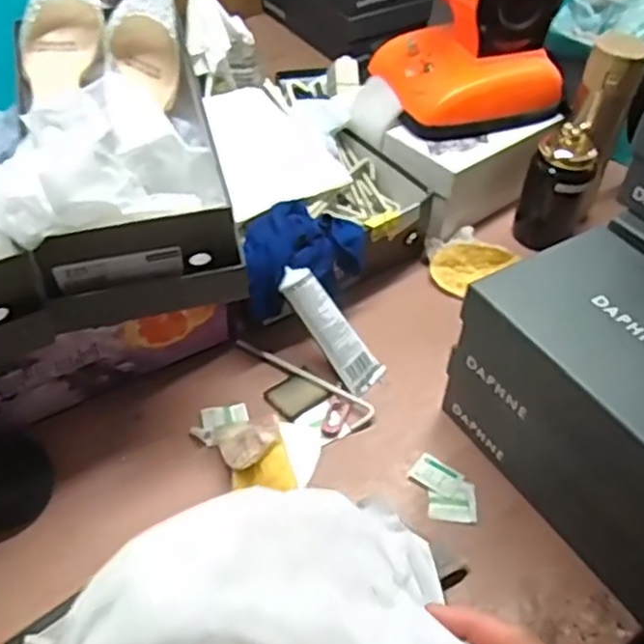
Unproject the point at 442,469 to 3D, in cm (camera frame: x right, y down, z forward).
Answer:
(11.6, 14.2, 69.0)

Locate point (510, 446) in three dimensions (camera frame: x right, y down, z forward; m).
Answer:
(0.167, 0.111, 0.638)

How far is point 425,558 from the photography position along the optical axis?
1.290ft

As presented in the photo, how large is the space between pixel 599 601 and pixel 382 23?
920mm

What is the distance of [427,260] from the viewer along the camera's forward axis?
885 millimetres

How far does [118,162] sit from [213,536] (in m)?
0.301

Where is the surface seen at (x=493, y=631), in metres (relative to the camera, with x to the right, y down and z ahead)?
(0.077, 0.139, 0.322)

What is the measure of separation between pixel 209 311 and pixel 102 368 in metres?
0.118

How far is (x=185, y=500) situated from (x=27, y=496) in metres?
0.141

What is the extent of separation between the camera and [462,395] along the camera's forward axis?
0.690 metres

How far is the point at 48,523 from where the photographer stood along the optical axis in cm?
63.5

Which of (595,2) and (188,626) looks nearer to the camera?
(188,626)

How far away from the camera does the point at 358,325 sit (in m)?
0.832

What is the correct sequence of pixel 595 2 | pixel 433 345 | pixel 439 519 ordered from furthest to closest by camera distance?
1. pixel 595 2
2. pixel 433 345
3. pixel 439 519

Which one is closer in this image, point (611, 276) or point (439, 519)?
point (611, 276)

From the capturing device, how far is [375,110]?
2.969 feet

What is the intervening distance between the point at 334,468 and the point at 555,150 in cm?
45.9

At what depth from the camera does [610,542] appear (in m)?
0.551

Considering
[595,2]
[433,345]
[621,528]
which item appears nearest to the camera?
[621,528]

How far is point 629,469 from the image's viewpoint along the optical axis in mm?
505

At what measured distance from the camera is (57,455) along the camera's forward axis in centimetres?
68.1

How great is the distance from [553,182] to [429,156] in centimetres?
15.0

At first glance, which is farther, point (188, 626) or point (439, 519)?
point (439, 519)
